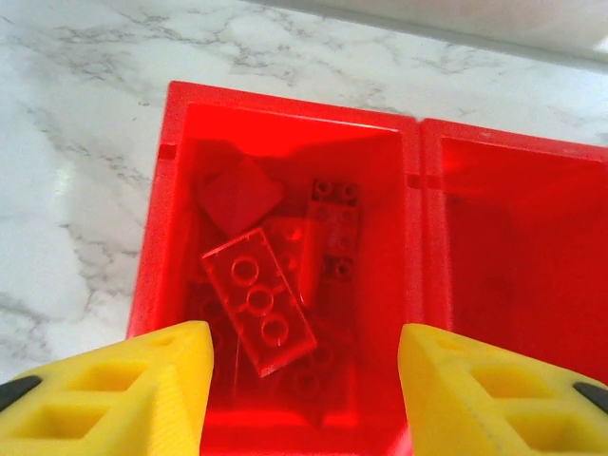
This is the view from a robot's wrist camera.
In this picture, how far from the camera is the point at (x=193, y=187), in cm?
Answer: roughly 18.8 centimeters
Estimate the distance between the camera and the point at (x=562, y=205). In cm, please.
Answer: roughly 22.5 centimeters
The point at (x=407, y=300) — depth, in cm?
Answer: roughly 16.2 centimeters
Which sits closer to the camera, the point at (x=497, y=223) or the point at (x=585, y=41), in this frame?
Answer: the point at (x=497, y=223)
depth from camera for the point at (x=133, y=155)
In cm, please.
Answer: roughly 23.3 centimeters
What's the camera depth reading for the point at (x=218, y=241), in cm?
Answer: roughly 20.4 centimeters
